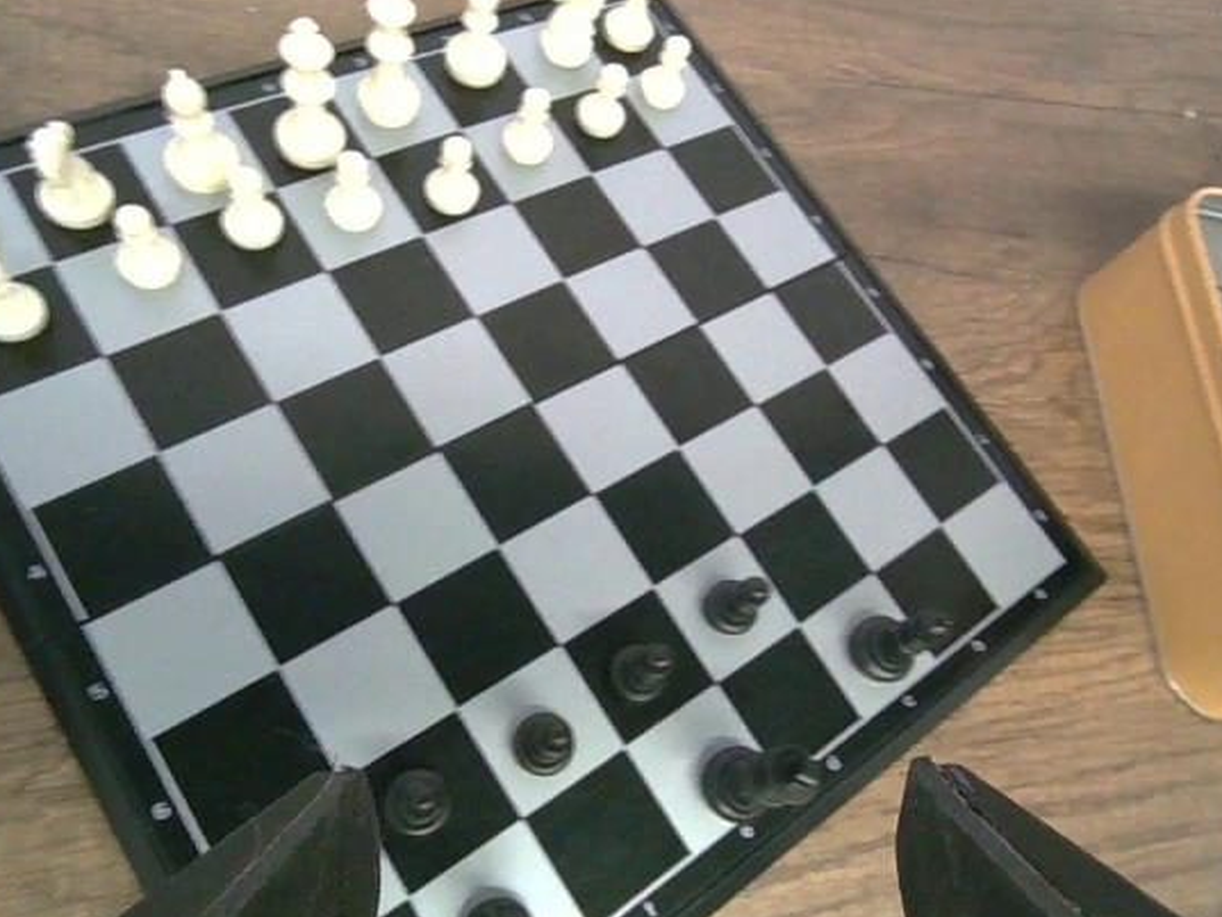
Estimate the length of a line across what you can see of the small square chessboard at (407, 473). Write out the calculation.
Actual size: about 28.2 cm
Edge pixels: (68, 732), (797, 176)
Apparent size = sqrt((797 - 68)^2 + (732 - 176)^2) = 917 px
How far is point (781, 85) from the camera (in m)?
0.362
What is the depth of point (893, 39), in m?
0.392
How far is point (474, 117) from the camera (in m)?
0.293
